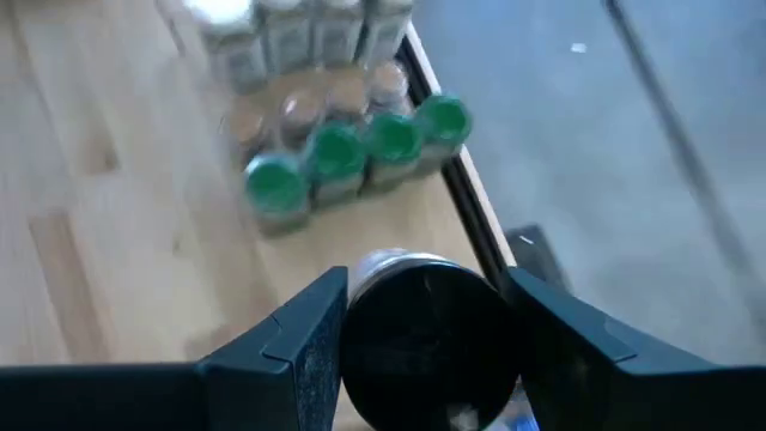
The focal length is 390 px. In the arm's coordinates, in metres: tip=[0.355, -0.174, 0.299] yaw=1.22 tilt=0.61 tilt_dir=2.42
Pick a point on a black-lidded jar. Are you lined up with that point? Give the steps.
Black-lidded jar: pixel (426, 338)
Spot straight below the gripper: (426, 282)
Gap right in the picture ≈ -0.006 m
Gap up in the picture ≈ -0.013 m
Picture right, in the arm's axes = (cos(yaw), sin(yaw)) = (cos(1.22), sin(1.22)) = (0.344, 0.939)
Picture up, in the arm's axes = (-sin(yaw), cos(yaw)) = (-0.939, 0.344)
Move = gap right × picture right + gap up × picture up = -0.006 × (0.344, 0.939) + (-0.013) × (-0.939, 0.344) = (0.010, -0.010) m
Target = tip + move = (0.355, -0.174) + (0.010, -0.010) = (0.365, -0.184) m
Distance to move = √(0.010² + (-0.010)²) = 0.014 m
Lined up (within 0.02 m)? 0.014 < 0.02, so yes
